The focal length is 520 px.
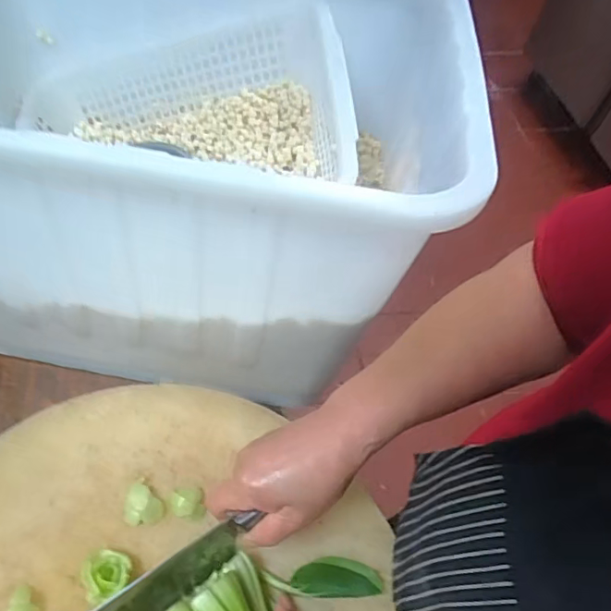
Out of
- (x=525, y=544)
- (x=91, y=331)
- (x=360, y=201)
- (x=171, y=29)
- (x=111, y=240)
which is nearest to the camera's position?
(x=525, y=544)

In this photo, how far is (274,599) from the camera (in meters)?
0.369

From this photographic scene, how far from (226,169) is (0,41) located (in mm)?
440

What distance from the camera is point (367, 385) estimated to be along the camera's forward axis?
355 millimetres

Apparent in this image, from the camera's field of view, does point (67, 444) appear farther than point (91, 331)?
No

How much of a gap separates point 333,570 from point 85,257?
320mm

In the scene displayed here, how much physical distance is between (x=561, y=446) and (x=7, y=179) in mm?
359

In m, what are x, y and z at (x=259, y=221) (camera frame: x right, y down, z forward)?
(-0.033, -0.053, 0.351)

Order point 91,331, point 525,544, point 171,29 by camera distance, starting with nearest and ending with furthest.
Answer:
point 525,544 < point 91,331 < point 171,29

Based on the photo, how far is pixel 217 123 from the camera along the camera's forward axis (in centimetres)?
62.0

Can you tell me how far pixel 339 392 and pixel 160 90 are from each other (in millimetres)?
449

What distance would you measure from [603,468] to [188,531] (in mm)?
307

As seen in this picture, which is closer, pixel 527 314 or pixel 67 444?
pixel 527 314

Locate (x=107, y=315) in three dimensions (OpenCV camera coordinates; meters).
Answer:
(-0.188, 0.010, 0.469)

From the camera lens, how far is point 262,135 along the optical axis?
0.606 m

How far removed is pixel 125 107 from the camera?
0.631 metres

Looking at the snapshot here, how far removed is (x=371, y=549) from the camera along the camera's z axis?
1.340 ft

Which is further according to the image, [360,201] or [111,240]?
[111,240]

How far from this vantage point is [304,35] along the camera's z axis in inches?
22.56

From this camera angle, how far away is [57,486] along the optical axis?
1.282 feet

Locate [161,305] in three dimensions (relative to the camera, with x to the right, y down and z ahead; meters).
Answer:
(-0.128, 0.001, 0.446)

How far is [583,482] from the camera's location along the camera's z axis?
20.2 cm

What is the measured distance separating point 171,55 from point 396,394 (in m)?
0.471
